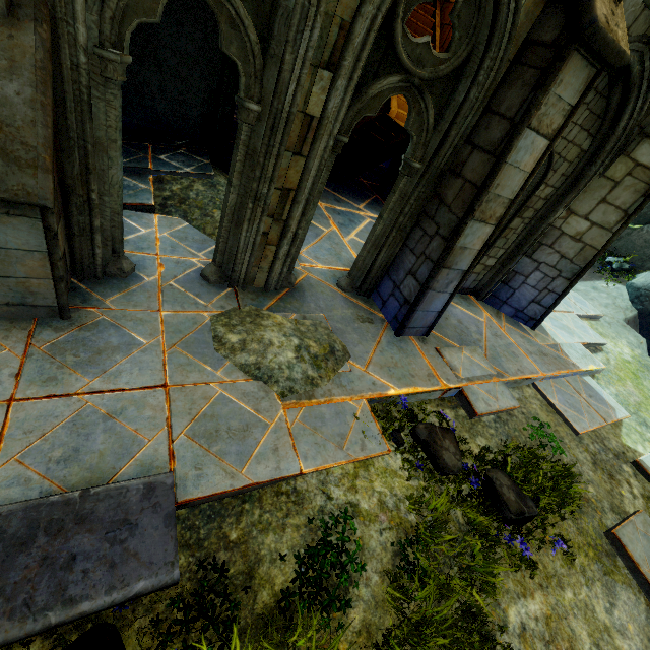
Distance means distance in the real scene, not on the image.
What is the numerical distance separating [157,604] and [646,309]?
50.3 ft

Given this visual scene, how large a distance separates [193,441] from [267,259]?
2533 mm

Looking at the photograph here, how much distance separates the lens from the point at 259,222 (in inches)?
155

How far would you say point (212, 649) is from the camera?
2.12m

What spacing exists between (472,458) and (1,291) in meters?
5.37

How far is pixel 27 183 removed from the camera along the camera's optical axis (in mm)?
2238

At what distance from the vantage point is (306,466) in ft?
10.2

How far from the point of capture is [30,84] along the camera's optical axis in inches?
85.7

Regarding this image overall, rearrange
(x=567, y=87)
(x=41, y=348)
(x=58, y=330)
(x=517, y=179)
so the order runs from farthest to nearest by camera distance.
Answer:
(x=517, y=179), (x=567, y=87), (x=58, y=330), (x=41, y=348)

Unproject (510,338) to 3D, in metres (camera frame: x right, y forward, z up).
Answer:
(3.81, 6.68, -0.28)

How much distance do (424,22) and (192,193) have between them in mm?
11828

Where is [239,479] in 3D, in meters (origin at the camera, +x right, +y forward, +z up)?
(-0.73, 2.78, -1.32)

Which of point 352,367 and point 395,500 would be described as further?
point 352,367

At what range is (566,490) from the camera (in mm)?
4496

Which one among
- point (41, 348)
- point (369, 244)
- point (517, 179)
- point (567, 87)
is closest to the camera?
point (41, 348)

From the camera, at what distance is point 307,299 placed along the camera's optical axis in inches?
197

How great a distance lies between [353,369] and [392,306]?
154 centimetres

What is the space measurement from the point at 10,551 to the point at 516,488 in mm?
4698

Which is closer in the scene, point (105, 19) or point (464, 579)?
point (105, 19)

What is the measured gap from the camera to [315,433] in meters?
3.40

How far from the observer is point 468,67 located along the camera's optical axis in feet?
12.0

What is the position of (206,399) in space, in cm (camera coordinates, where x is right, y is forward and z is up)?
(-116, 319, -73)

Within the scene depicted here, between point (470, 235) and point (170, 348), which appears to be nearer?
point (170, 348)
